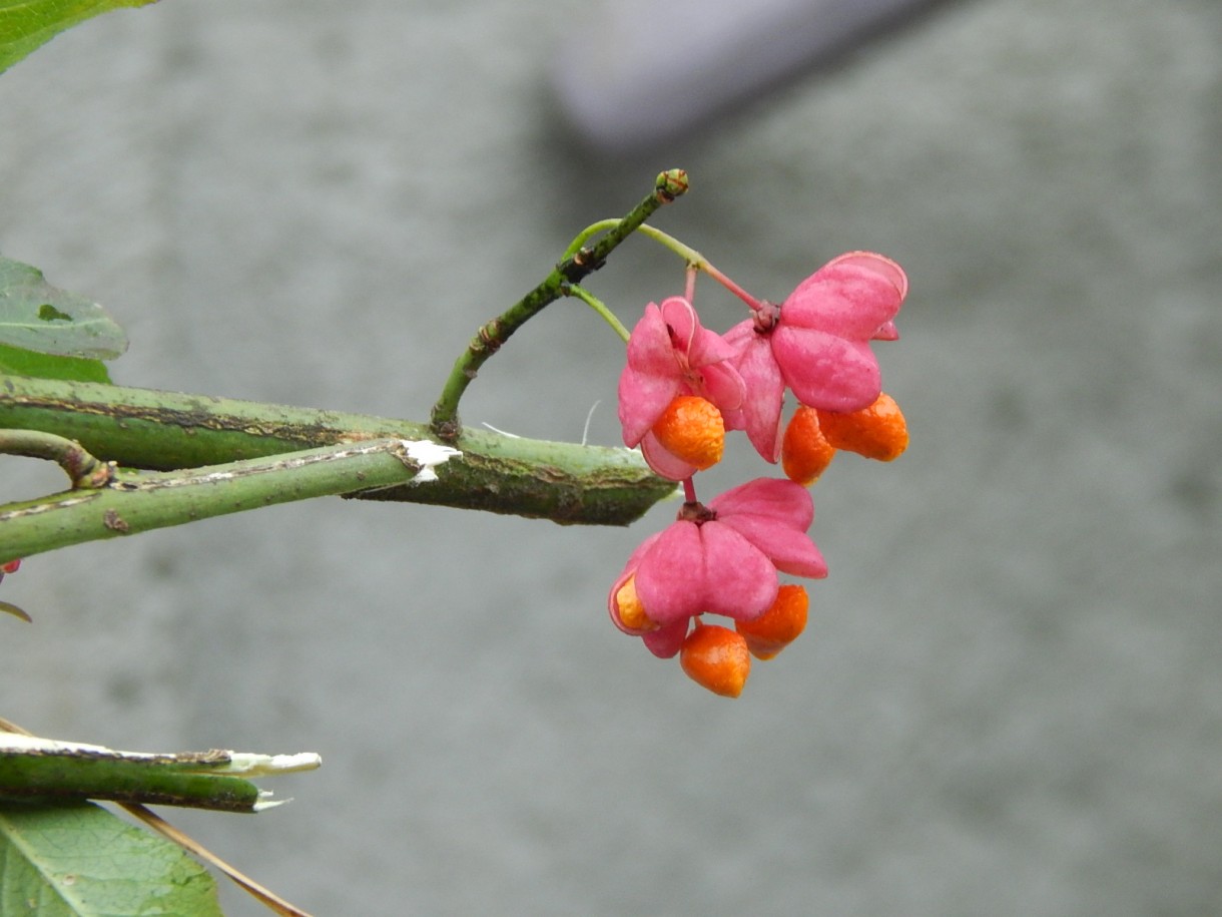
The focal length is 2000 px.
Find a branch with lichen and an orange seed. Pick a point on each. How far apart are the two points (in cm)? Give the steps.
Branch with lichen: pixel (546, 296), depth ≈ 14.3 cm
Orange seed: pixel (867, 429), depth ≈ 15.3 cm
Difference in the image plane ≈ 2.6 cm
Depth difference = 15.3 - 14.3 = 1.0 cm
Total distance = √(difference in the image plane² + depth difference²) = √(2.6² + 1.0²) = 2.8 cm
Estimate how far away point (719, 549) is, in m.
0.154
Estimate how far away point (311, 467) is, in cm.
14.1
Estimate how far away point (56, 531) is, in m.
0.130
